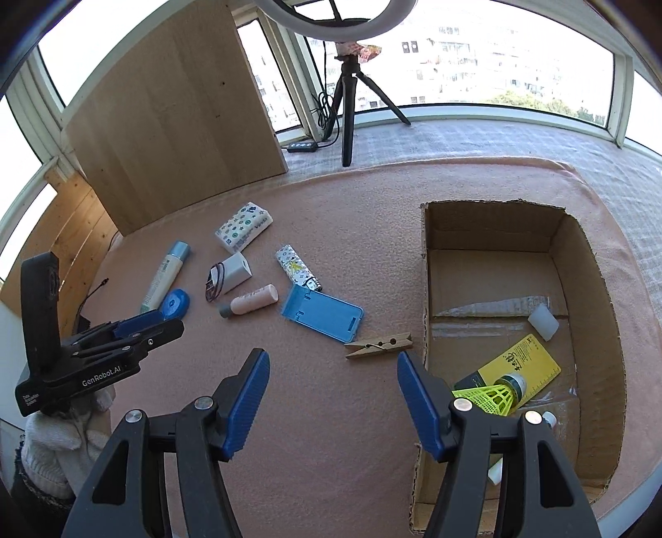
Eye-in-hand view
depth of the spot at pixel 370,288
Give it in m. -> 0.256 meters
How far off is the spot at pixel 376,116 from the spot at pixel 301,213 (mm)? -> 313 millimeters
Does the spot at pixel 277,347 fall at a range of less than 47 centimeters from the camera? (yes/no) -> yes
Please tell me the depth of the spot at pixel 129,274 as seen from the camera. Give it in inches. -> 16.8 inches
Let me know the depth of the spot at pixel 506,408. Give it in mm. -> 132 millimeters
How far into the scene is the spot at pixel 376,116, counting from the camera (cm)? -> 45.3 centimeters
